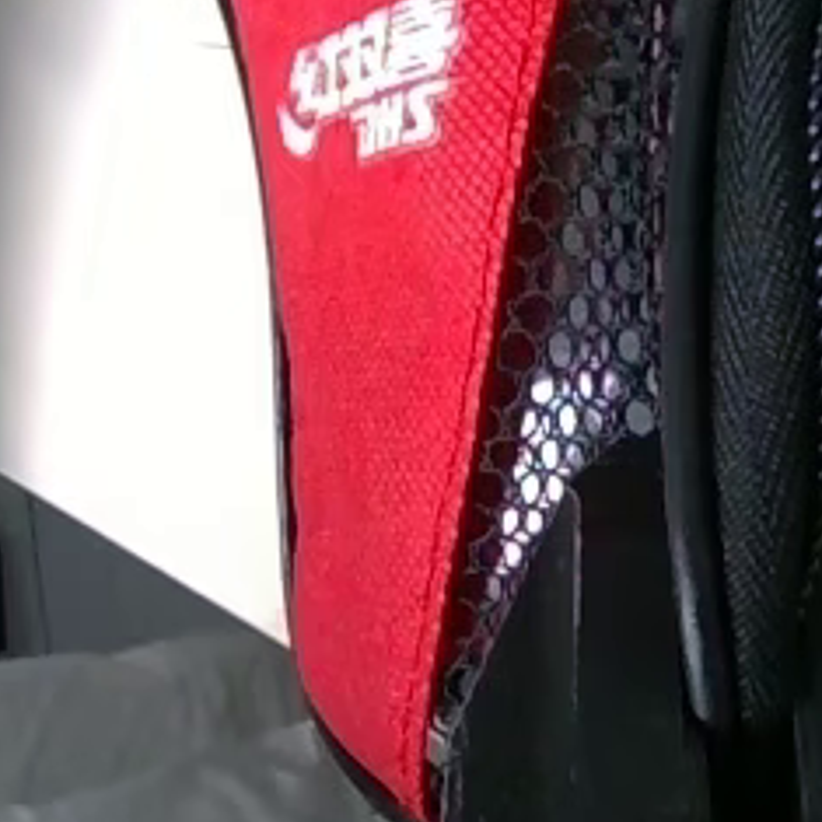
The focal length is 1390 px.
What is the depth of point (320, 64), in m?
0.133
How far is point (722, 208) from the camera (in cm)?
9.0
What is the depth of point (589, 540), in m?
0.100
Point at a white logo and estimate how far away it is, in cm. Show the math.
Location: (383, 71)
Edge pixels: (369, 15), (369, 159)
Size in pixels = 159 - 15 = 144 px
Physical size ≈ 1.3 cm
Distance from the camera = focal length × physical size / size in pixels = 1390 × 1.3 / 144 = 12.5 cm
